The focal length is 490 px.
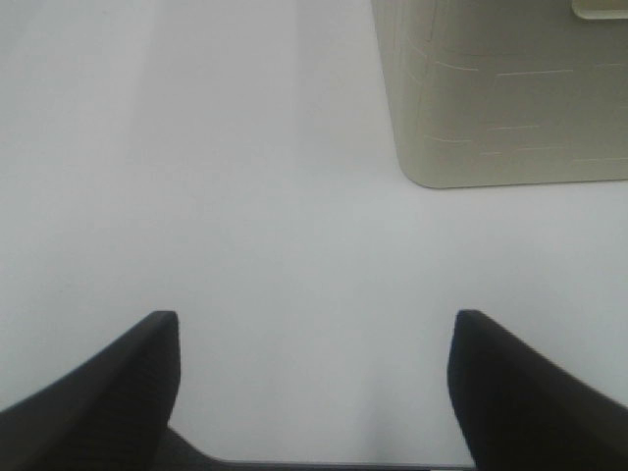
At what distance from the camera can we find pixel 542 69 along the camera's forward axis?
301mm

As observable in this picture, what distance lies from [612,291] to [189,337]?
298 mm

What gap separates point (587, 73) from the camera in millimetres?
304

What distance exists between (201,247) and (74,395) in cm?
30.8

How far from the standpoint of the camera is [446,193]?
0.40m

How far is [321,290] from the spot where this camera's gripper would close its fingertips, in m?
0.24

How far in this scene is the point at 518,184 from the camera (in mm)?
404

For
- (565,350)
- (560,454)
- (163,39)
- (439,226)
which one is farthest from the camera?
(163,39)

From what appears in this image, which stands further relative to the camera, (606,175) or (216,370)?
(606,175)

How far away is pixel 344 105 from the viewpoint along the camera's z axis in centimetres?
46.5

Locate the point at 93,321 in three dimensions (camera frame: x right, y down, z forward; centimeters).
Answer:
(-15.7, 7.3, 35.2)

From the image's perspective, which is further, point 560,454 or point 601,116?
point 601,116

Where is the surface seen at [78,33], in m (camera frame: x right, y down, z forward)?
(-0.257, -0.201, 0.540)

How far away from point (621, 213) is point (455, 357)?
13.30 inches

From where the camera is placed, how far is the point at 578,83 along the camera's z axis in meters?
0.31

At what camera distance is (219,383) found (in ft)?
1.06

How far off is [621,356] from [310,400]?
8.04 inches

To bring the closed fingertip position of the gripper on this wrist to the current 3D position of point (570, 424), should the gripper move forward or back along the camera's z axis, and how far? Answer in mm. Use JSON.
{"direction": "back", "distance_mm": 46}

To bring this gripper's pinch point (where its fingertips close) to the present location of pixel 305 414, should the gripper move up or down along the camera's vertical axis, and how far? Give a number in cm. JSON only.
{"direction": "down", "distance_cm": 9.2}

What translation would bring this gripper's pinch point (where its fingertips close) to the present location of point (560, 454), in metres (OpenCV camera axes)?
(0.038, 0.005, -0.044)

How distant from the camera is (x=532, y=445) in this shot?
8.2 centimetres

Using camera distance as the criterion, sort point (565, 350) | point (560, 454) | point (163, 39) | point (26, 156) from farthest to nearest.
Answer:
point (163, 39) → point (26, 156) → point (565, 350) → point (560, 454)

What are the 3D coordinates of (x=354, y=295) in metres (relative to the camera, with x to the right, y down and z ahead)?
(0.029, 0.056, 0.355)

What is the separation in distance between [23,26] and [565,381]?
2.097ft

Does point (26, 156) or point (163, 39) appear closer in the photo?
point (26, 156)

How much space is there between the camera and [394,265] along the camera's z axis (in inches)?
14.48

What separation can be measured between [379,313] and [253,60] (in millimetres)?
299
